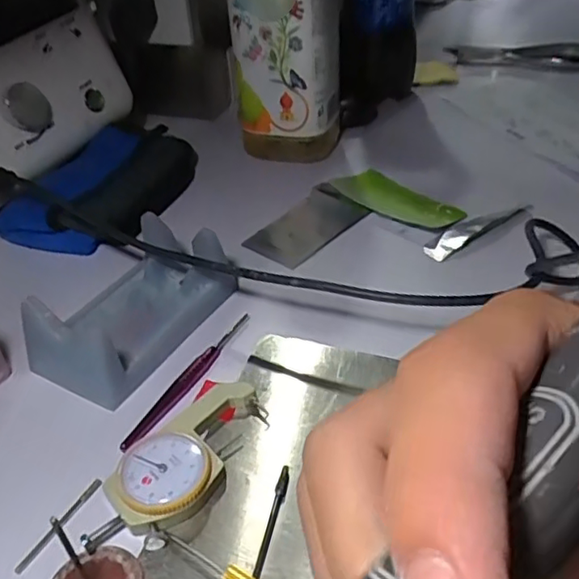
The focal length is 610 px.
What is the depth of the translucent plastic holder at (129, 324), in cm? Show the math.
Endpoints: (49, 380), (204, 228)
Physical size ≈ 11.5 cm
Size in pixels = √((204 − 49)² + (380 − 228)²) = 217 px
Depth = focal length × physical size ÷ size in pixels = 610 × 11.5 ÷ 217 = 32.3 cm
